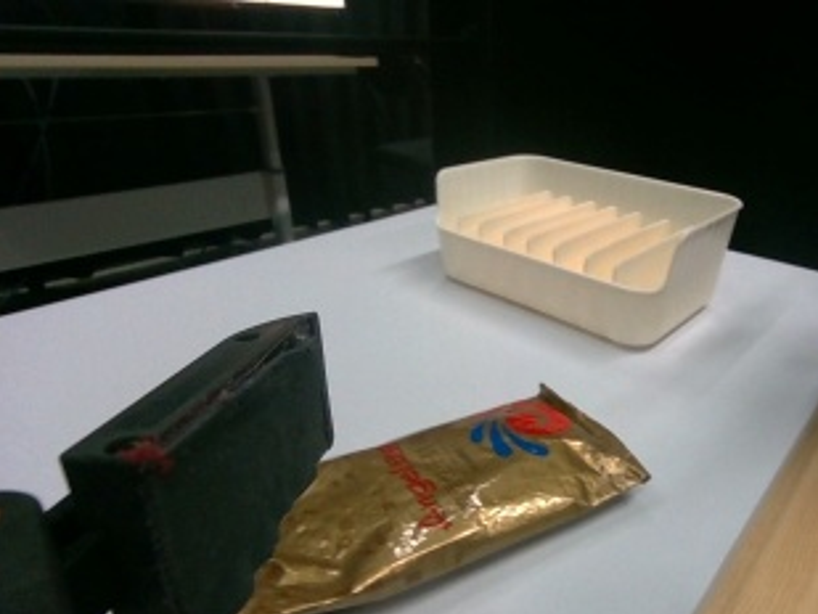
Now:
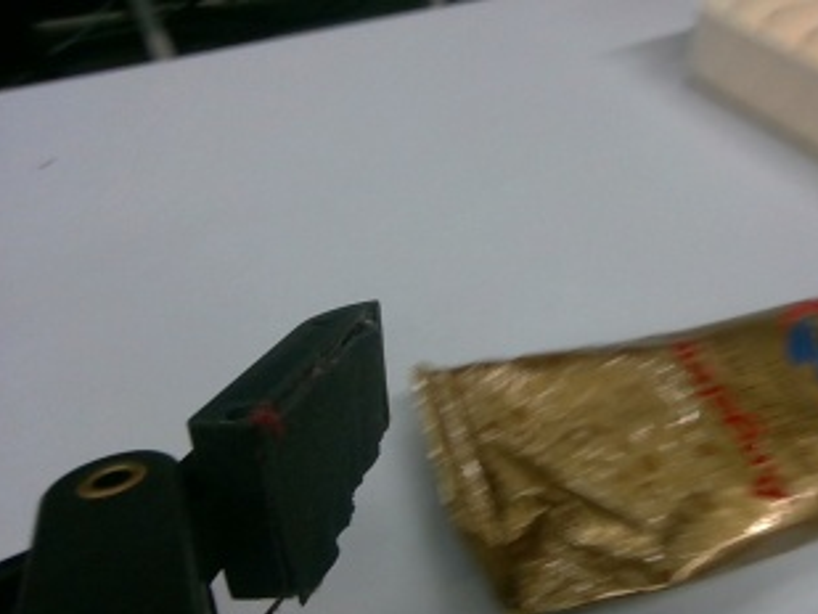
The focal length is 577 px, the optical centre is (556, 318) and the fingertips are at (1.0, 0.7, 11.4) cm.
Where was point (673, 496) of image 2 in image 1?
[358, 539]
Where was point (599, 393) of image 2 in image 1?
[318, 486]
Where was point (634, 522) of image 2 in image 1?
[325, 562]
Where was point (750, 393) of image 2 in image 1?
[434, 465]
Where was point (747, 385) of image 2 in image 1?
[433, 460]
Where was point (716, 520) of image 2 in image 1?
[388, 549]
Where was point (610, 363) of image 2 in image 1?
[332, 465]
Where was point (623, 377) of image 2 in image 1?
[338, 472]
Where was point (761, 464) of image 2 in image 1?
[428, 508]
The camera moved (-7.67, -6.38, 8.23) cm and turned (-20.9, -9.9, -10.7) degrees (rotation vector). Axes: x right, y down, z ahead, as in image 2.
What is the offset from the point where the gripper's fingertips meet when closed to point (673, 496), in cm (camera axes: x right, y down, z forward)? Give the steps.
Match in image 1: (358, 539)
Lens distortion: small
Without the rotation = (358, 539) rotated by (20.9, 9.9, 10.7) degrees = (458, 288)
Shift in x = 458 - 673 = -215 px
Pixels from centre = 458 - 556 = -98 px
Depth = (focal length * move right - pixels from centre * move ahead) / shift = (577 * (-7.67) - (-98) * 8.23) / (-215) = (-4425.59 - (-806.54)) / (-215) = -3619.05 / (-215) = 16.8 cm
Right of the camera = (x - centre x) * depth / focal length = (673 - 556) * 16.8 / 577 = 3.4 cm
Down from the camera = (y - centre y) * depth / focal length = (496 - 318) * 16.8 / 577 = 5.2 cm
From the fingertips = (right, down, depth) - fingertips = (3.4, 5.2, 16.8) - (1.0, 0.7, 11.4) = (2.4, 4.5, 5.4) cm
Is that point where the fingertips would close? no
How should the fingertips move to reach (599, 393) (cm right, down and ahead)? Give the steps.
Match in image 1: (318, 486)
Lens distortion: small
Without the rotation = (318, 486) rotated by (20.9, 9.9, 10.7) degrees = (427, 234)
Shift in x = 427 - 599 = -172 px
Pixels from centre = 427 - 556 = -129 px
Depth = (focal length * move right - pixels from centre * move ahead) / shift = (577 * (-7.67) - (-129) * 8.23) / (-172) = (-4425.59 - (-1061.67)) / (-172) = -3363.92 / (-172) = 19.6 cm
Right of the camera = (x - centre x) * depth / focal length = (599 - 556) * 19.6 / 577 = 1.5 cm
Down from the camera = (y - centre y) * depth / focal length = (393 - 318) * 19.6 / 577 = 2.5 cm
From the fingertips = (right, down, depth) - fingertips = (1.5, 2.5, 19.6) - (1.0, 0.7, 11.4) = (0.5, 1.8, 8.2) cm
Is that point where the fingertips would close? no
